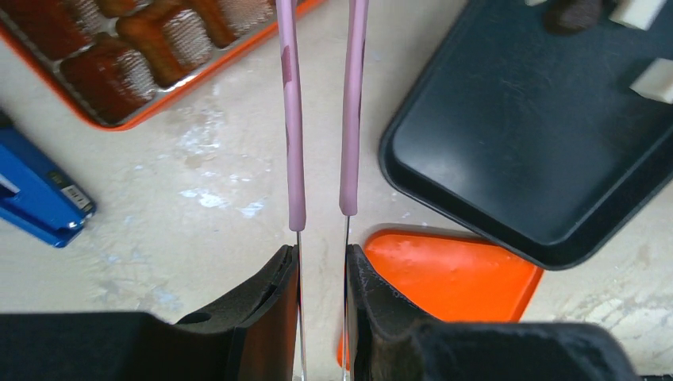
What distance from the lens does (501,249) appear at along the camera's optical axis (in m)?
0.331

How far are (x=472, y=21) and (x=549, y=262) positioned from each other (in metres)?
0.230

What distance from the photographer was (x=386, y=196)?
30.3 cm

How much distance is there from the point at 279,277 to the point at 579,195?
12.74 inches

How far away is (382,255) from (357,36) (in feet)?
0.786

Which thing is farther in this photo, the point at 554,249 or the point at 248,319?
the point at 554,249

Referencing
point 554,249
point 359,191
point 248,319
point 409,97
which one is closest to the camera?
point 248,319

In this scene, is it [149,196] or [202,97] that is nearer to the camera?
[202,97]

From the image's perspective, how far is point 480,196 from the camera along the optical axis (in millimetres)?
309

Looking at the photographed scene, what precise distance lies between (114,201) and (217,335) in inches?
11.96

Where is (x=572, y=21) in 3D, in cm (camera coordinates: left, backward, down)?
(-16.1, -23.5, -12.0)

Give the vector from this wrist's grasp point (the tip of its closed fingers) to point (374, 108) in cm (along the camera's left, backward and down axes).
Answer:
(-3.4, -12.0, -9.2)

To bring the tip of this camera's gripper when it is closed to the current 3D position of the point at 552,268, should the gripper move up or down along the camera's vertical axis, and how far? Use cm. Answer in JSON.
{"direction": "down", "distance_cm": 4.6}

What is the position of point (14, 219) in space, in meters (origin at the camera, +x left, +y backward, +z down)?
(0.244, -0.252, 0.019)

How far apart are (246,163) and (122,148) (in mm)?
97

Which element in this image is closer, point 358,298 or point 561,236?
point 358,298

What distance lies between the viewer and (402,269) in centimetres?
33.4

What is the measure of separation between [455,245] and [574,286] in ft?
0.521

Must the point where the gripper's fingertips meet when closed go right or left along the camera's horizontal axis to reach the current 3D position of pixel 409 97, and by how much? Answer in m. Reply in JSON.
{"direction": "right", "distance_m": 0.056}

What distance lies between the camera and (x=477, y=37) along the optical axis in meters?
0.251

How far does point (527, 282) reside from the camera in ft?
1.162

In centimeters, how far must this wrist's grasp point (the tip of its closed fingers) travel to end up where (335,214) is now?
15.9

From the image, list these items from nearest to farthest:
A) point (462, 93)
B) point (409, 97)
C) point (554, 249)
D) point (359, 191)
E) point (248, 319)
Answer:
point (248, 319), point (409, 97), point (462, 93), point (359, 191), point (554, 249)

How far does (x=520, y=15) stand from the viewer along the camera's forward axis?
0.246 meters

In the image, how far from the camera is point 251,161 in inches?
11.01

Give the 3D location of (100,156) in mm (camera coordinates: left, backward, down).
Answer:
(192, -269, -29)

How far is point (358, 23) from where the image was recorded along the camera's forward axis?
115 mm
